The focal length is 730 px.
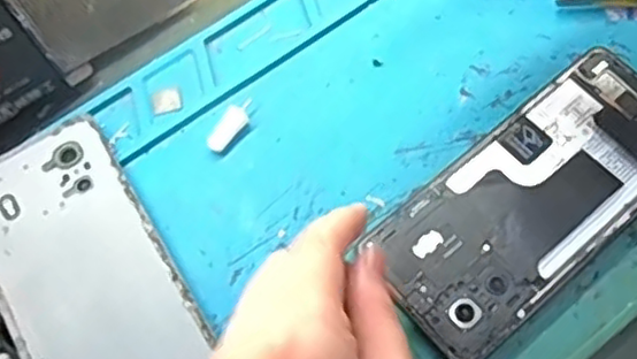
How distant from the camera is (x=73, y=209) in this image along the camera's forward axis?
35.2 cm

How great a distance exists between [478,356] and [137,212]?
168mm

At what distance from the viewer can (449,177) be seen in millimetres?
332

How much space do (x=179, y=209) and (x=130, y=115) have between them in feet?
0.194

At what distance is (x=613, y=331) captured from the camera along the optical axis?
0.302 meters

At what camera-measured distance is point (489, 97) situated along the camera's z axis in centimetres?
35.8

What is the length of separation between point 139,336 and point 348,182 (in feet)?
0.376

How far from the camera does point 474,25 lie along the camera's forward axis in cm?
37.4

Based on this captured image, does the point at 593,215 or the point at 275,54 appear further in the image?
the point at 275,54

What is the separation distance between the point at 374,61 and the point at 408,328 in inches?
5.43

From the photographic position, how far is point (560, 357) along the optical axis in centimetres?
29.9

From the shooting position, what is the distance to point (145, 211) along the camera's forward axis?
349 millimetres

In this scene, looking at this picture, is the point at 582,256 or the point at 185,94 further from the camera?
the point at 185,94

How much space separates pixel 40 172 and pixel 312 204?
5.13 inches

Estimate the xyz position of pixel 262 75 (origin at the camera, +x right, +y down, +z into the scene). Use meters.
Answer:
(-0.027, -0.053, 0.376)

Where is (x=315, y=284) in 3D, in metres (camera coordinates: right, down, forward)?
(0.000, 0.034, 0.238)

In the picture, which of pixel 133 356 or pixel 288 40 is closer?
pixel 133 356

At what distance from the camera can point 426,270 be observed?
315 millimetres

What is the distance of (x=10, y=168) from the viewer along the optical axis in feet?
1.200

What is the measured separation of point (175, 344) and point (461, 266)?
0.417ft

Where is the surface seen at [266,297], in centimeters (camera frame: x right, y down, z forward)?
(-1.6, 3.8, 24.0)
